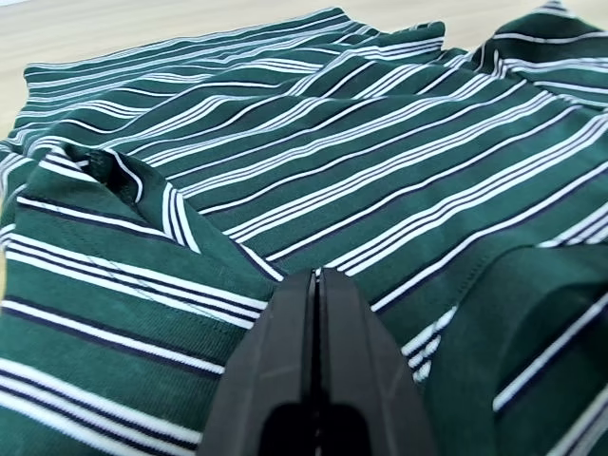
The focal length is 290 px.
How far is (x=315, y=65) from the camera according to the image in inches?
8.54

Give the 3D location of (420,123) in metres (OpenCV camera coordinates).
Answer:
(0.055, -0.060, 0.142)

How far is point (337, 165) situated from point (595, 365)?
0.333ft

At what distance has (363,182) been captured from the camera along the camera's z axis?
118mm

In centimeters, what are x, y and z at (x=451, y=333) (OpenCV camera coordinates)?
(3.5, 2.2, 7.0)

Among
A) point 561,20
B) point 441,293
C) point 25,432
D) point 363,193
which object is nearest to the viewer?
point 25,432

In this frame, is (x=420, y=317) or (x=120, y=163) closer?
(x=420, y=317)

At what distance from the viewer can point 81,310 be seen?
0.219 feet

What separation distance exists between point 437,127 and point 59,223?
154 millimetres

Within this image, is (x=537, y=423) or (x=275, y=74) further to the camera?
(x=275, y=74)

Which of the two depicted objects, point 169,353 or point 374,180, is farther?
point 374,180

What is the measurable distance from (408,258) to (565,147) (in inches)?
4.03

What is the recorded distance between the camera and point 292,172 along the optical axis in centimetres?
12.4

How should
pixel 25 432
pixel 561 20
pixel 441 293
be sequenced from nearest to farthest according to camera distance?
pixel 25 432 → pixel 441 293 → pixel 561 20

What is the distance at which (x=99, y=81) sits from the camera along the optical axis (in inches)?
8.76

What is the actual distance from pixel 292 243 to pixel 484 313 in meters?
0.059

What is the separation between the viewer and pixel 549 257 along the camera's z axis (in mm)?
76

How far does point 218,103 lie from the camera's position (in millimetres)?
181

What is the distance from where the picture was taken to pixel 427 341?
0.070m

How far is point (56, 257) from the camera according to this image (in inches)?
2.94

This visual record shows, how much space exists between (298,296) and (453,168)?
0.091 meters

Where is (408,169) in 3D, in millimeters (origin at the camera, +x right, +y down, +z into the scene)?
(42, -32, 121)

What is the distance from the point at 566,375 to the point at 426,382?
0.029 meters
